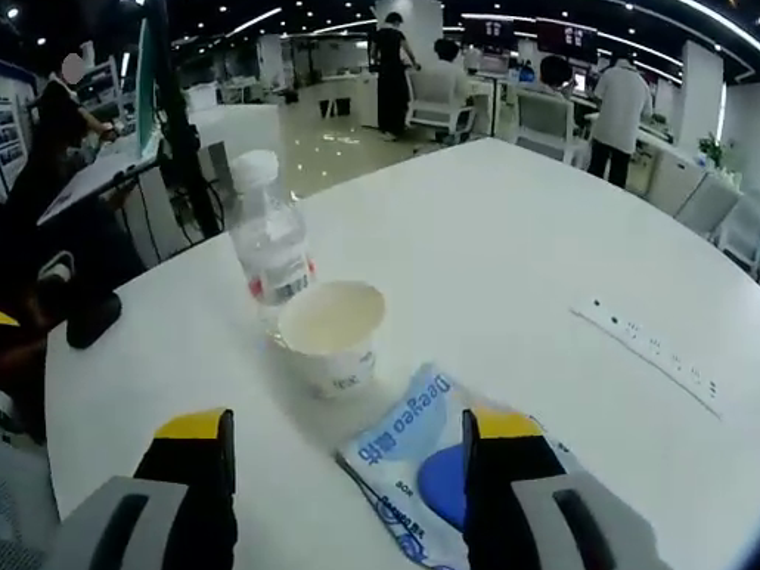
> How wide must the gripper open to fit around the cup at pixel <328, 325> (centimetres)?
Looks like 6.8 centimetres.
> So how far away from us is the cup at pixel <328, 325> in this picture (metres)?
Roughly 0.206 metres from the viewpoint.
